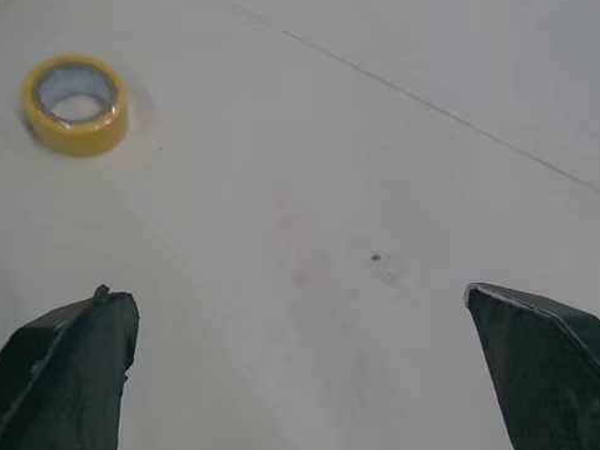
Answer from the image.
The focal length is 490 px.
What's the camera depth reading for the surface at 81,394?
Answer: Somewhere near 68 millimetres.
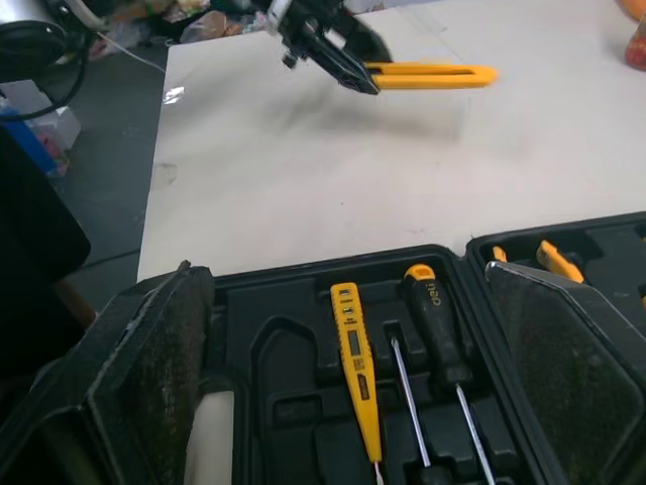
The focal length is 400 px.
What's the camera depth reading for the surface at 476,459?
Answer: Somewhere near 187 millimetres.
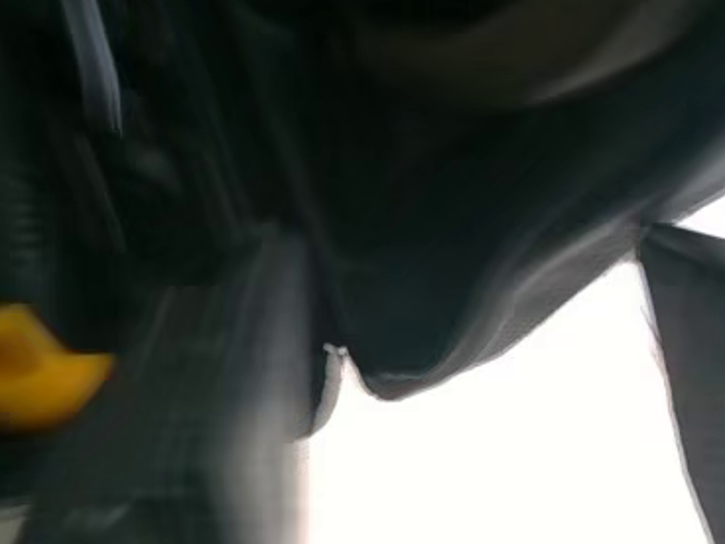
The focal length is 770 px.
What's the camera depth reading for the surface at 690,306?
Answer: Somewhere near 81 millimetres.
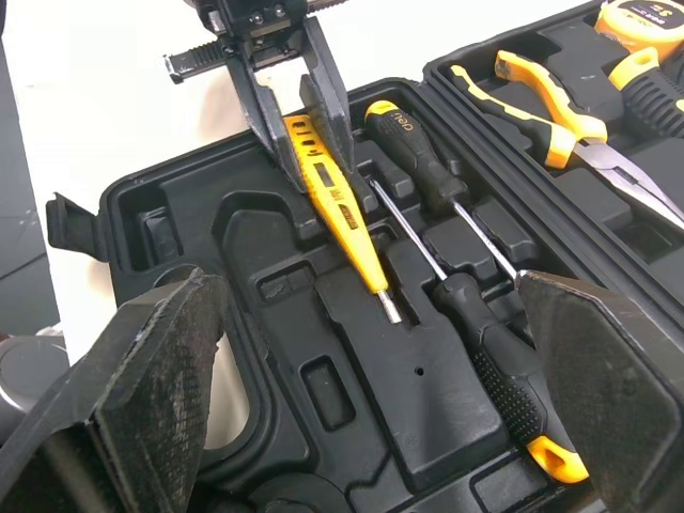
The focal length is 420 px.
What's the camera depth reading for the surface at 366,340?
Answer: Somewhere near 164 millimetres.
